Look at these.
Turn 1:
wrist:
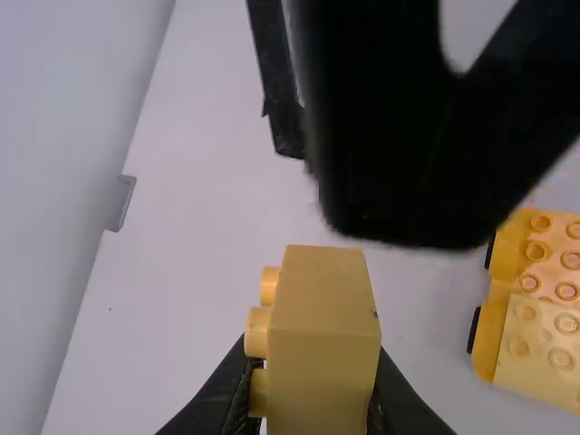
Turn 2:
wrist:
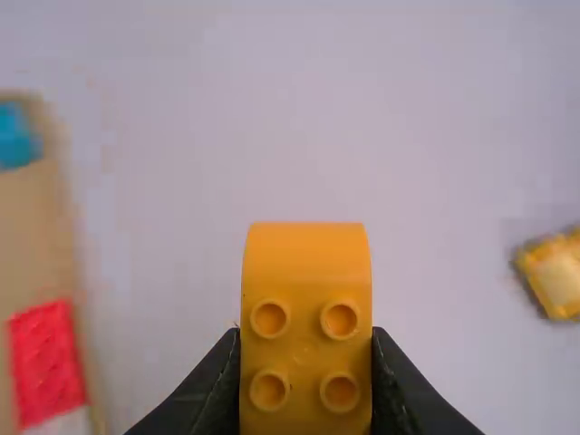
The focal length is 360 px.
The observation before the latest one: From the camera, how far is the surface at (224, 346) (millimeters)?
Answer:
289 mm.
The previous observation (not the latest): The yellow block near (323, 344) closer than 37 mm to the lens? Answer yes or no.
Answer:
No.
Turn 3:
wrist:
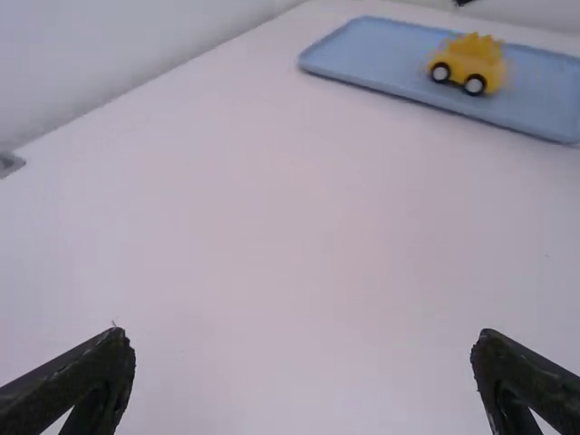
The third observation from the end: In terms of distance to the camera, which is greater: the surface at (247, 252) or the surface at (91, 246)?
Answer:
The surface at (91, 246).
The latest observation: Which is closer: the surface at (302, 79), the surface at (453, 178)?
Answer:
The surface at (453, 178).
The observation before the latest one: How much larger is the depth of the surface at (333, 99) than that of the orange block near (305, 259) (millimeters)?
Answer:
241 mm.
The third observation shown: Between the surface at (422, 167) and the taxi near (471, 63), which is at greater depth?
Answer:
The taxi near (471, 63).
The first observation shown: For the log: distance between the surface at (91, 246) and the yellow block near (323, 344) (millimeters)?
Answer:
434 mm.
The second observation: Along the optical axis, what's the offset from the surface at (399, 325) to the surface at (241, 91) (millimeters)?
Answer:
64 mm.
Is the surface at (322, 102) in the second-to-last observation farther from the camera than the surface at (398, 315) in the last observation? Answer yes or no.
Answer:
Yes.
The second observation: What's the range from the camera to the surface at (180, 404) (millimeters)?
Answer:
58 mm.
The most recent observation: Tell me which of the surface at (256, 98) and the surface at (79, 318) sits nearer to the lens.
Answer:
The surface at (79, 318).
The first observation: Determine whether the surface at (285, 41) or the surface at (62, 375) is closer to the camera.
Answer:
The surface at (285, 41).
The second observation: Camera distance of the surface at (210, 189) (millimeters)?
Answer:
274 mm.
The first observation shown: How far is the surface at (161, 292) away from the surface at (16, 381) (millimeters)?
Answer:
205 mm.
